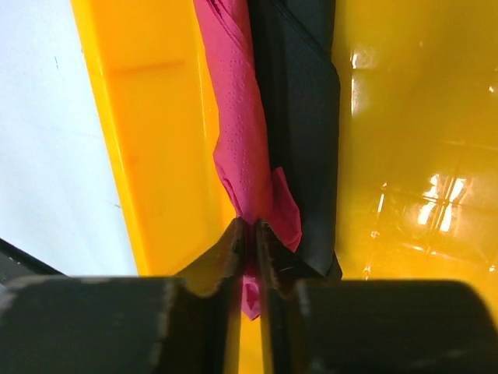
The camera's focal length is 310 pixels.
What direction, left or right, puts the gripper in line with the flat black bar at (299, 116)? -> Going by the photo, right.
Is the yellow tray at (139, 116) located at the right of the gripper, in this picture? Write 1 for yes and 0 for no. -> 0
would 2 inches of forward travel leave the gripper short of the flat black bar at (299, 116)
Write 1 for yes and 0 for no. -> 0
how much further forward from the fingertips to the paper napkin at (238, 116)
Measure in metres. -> 0.025 metres forward.
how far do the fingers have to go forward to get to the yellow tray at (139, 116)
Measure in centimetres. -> Roughly 3.7 centimetres.
